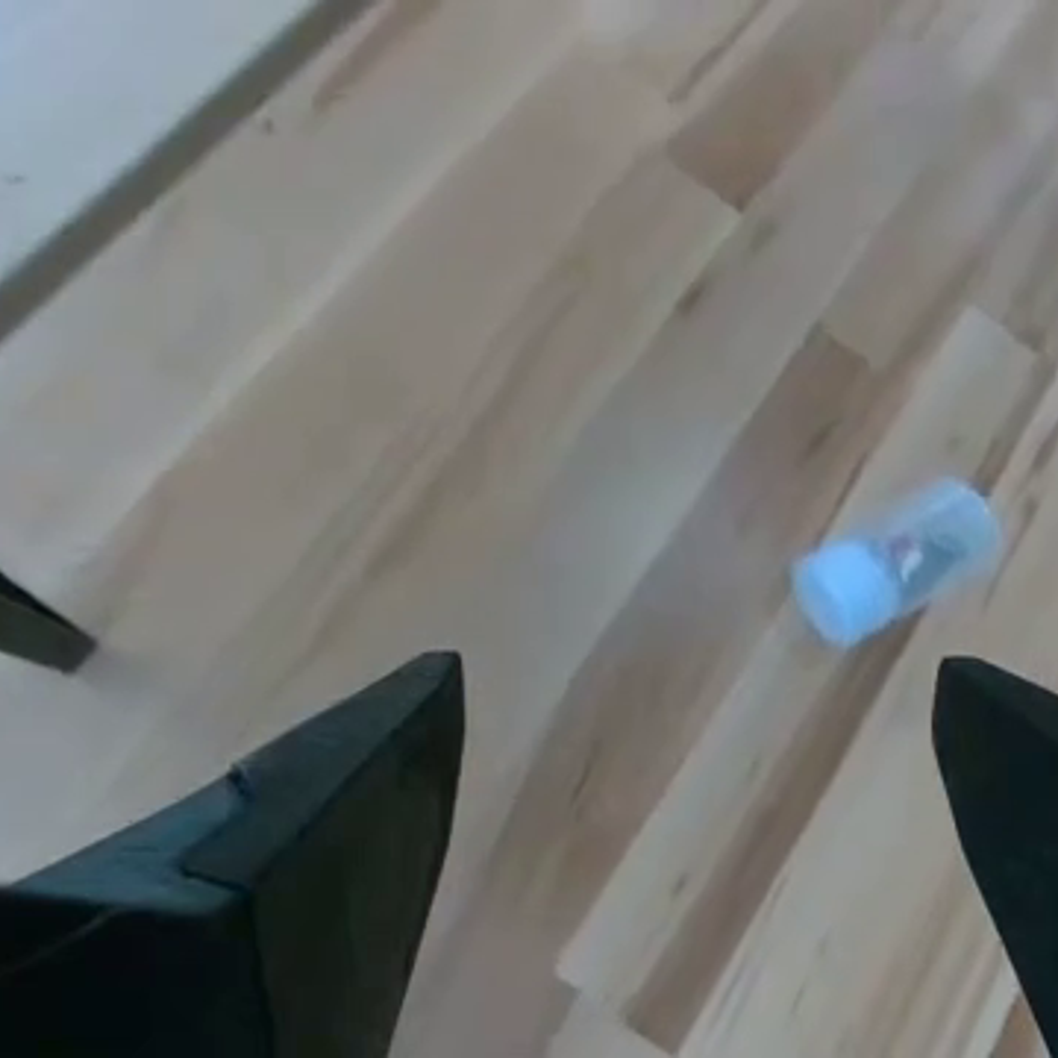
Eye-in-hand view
Any idea how wide the round white cap at (844, 586) is (cm)? A rough figure will do.
3 centimeters
